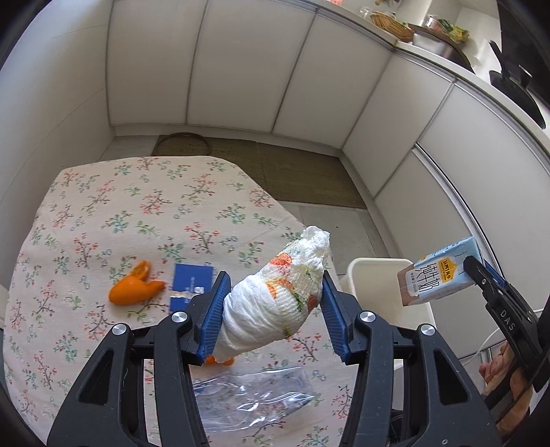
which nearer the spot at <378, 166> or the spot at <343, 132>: The spot at <378, 166>
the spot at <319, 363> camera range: 0.245 meters
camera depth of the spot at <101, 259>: 0.232 meters
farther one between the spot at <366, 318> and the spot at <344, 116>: The spot at <344, 116>
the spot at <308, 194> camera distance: 0.877 meters
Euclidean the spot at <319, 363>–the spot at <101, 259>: 0.349 meters
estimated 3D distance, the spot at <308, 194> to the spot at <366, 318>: 0.827 meters
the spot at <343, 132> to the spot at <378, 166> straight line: 0.299 meters
